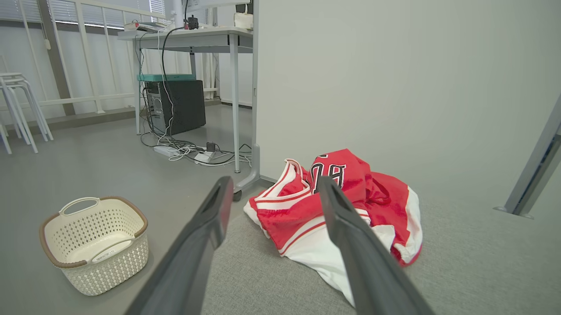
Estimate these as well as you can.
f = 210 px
Relative to the garment at pixel (307,214), pixel (386,110) is further back by 450 millimetres.
Depth-wise, of pixel (223,35) and pixel (385,79), the nearer is pixel (385,79).
A straight line from the garment at pixel (307,214) to pixel (493,272) would be 243 millimetres long.
Measured from the camera, pixel (145,82) is 1552 millimetres away.
